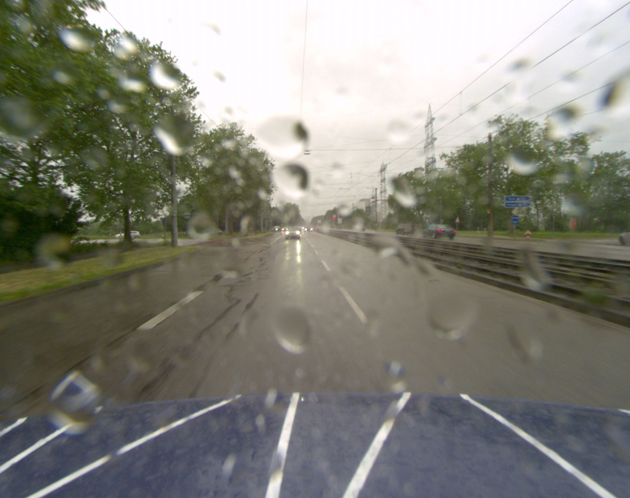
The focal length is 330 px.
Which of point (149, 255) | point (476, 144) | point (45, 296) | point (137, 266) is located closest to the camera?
point (45, 296)

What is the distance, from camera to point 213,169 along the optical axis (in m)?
47.2

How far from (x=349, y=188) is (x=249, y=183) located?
1620 centimetres

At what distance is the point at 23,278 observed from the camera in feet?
35.7

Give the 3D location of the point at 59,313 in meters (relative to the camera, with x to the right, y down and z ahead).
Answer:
(-5.29, 1.33, 6.56)

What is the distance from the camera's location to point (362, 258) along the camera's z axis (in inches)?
618

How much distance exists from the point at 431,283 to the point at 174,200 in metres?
23.7

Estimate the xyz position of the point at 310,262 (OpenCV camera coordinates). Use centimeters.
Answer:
(-27, 56, 1438)

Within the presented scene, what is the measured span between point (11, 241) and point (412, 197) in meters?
63.8

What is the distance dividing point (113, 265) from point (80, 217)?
52.8 feet

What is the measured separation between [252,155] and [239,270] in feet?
122

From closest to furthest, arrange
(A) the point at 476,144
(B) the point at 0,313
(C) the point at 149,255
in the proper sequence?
(B) the point at 0,313, (C) the point at 149,255, (A) the point at 476,144

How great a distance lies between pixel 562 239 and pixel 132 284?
3647 cm

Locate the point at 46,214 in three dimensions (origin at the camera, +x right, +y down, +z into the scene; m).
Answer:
(-16.87, -2.13, 19.49)

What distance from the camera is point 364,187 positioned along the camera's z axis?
37669mm

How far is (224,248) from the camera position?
2617 cm

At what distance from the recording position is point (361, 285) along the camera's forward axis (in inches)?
350

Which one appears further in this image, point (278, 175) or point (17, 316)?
point (278, 175)

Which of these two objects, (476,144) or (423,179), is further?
(423,179)

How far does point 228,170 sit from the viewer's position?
5278 centimetres

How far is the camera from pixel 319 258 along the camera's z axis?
53.5ft

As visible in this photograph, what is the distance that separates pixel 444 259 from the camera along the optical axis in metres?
15.6

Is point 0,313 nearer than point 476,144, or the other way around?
point 0,313
